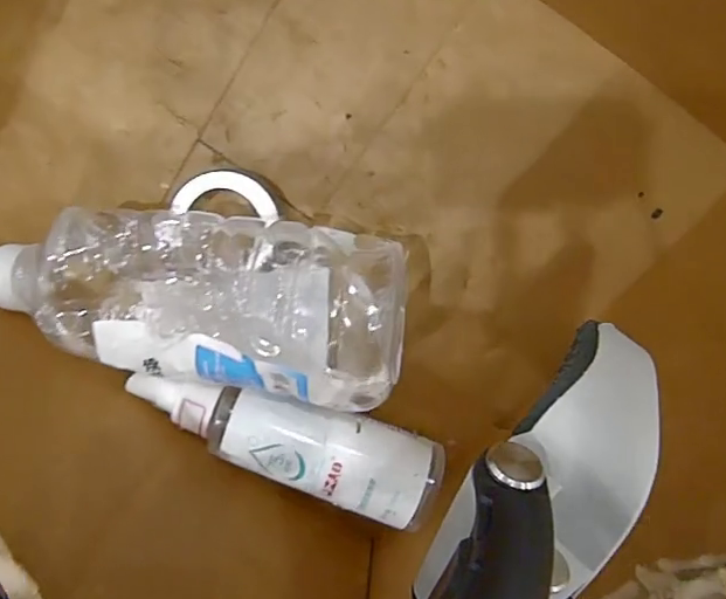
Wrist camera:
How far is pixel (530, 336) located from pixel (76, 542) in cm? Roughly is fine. approximately 19 cm
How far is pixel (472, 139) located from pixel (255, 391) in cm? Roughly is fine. approximately 13 cm
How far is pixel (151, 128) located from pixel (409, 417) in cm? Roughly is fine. approximately 17 cm
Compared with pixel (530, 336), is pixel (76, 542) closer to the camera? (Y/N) Y
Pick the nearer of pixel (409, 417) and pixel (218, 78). pixel (218, 78)
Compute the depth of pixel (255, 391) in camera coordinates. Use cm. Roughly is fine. approximately 23 cm
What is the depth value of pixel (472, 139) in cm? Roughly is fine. approximately 23 cm
